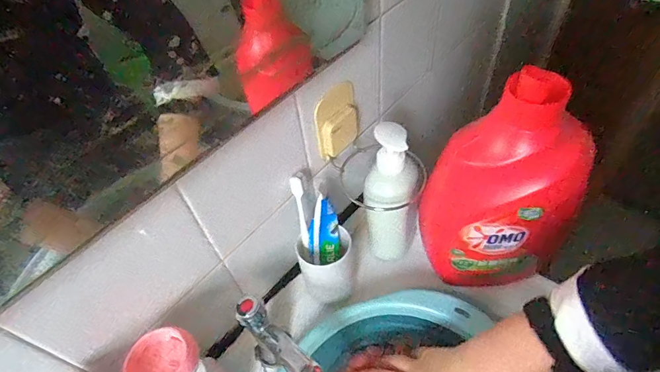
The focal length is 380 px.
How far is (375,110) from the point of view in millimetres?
542

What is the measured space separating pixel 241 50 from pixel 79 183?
0.989 feet

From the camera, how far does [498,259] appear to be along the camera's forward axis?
18.05 inches

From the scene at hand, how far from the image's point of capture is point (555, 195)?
36.7cm

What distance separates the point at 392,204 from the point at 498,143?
0.521ft

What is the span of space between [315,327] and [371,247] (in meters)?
0.14

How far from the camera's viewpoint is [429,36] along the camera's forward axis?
1.924 feet

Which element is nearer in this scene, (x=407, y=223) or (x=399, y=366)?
(x=399, y=366)

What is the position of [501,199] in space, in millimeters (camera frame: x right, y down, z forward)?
(171, 14, 375)

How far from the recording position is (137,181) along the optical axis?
1.876 feet

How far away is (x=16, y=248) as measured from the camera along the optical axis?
1.607 feet

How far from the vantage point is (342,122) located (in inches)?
18.20

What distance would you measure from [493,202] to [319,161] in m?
0.21

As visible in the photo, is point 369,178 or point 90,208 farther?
point 90,208

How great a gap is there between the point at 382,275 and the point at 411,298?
3.15 inches

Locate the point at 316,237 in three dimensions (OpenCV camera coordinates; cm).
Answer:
(-1.8, 6.7, 48.8)

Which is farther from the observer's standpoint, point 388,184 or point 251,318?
point 388,184

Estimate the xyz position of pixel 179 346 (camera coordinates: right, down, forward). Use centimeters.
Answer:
(-14.2, 15.1, 35.3)

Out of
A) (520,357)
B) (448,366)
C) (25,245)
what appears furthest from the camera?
(25,245)

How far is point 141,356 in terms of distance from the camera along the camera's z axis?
1.125 ft

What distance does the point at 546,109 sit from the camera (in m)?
0.32

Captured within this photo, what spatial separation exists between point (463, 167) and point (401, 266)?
0.730ft

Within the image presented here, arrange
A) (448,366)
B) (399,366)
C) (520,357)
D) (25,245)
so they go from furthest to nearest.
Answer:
(25,245) > (399,366) > (448,366) > (520,357)
